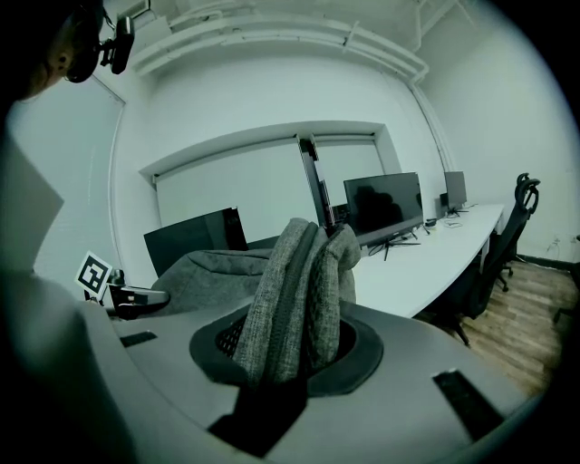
Q: How far away does the spot at pixel (333, 161) sit from the point where this was shot in cm?
A: 108.6 centimetres.
Q: Taking the spot at pixel (196, 277) as the reference, how far behind it is the spot at pixel (269, 192) in depth in cm?
A: 72.3 centimetres.
Q: what is distance of the spot at pixel (295, 114) to the camera
I need it in cm.
A: 83.8 centimetres.
Q: Please report the distance between the lens and the spot at pixel (244, 198). I need it in cm.
A: 97.5 centimetres.
Q: I'm checking: the spot at pixel (280, 186) further than 200 centimetres from the camera?
A: No.
